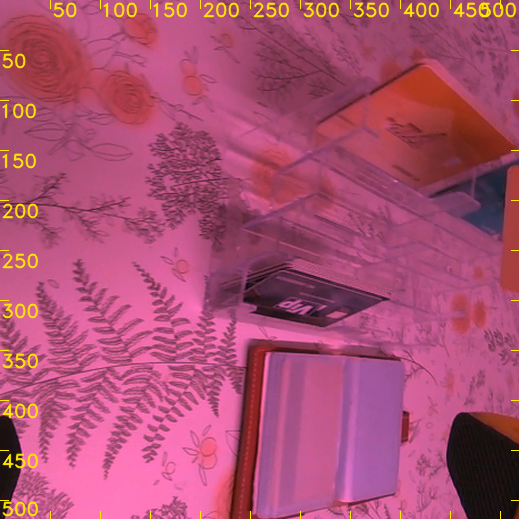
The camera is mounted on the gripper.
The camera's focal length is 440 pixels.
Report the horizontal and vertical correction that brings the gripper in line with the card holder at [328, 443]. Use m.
Needs 0.065 m to the right and 0.151 m down to point at the card holder at [328, 443].
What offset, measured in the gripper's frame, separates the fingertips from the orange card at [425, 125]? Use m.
Looks like 0.088 m to the right, 0.046 m up and 0.137 m forward.
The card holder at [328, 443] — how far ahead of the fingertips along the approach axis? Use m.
The card holder at [328, 443]: 0.139 m.
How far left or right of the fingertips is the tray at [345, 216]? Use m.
0.086 m to the right, roughly.
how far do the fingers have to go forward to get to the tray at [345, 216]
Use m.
0.240 m ahead.
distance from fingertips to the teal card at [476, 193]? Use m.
approx 0.231 m
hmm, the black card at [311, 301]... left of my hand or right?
Right.
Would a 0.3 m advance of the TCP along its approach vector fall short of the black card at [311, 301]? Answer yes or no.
No.
